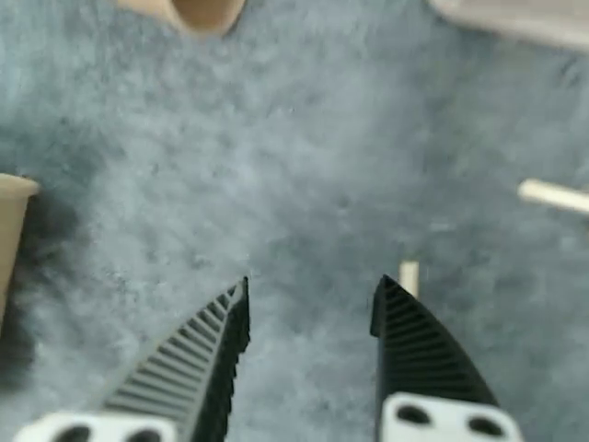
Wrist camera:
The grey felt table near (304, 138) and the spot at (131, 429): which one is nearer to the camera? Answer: the spot at (131, 429)
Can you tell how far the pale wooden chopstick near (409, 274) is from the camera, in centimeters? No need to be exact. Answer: 15 cm
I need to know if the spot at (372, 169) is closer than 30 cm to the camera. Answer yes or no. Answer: yes
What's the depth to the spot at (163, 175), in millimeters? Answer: 155 mm
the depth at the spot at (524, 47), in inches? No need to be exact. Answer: 6 in
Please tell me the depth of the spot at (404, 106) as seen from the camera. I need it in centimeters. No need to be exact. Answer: 15 cm
